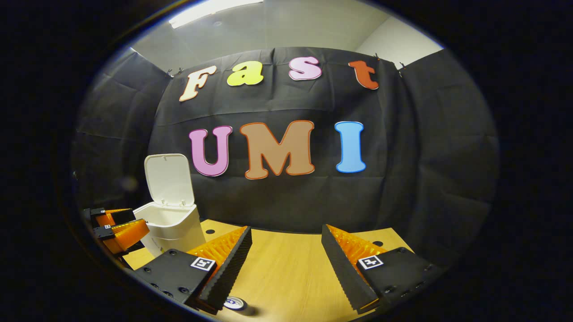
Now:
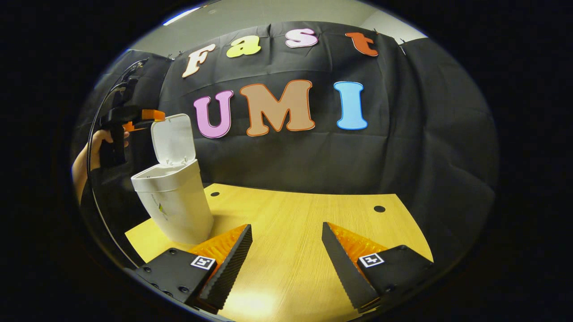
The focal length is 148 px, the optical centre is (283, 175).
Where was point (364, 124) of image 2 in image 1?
[363, 166]
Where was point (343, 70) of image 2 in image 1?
[345, 108]
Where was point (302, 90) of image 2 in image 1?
[304, 132]
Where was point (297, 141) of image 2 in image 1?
[296, 184]
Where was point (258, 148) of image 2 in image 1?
[256, 190]
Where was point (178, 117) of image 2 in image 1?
[175, 157]
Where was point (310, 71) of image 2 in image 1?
[313, 110]
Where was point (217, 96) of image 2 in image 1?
[215, 131]
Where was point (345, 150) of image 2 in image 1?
[344, 193]
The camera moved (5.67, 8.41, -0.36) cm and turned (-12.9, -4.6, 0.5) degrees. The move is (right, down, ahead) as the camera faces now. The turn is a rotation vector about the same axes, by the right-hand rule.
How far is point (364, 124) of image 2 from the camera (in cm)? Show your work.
Same point in image 1: (363, 166)
Lens distortion: too large to triangulate
Estimated depth ≈ 60.7 cm
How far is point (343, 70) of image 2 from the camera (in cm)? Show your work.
Same point in image 1: (345, 108)
Lens distortion: too large to triangulate
Estimated depth ≈ 53.4 cm
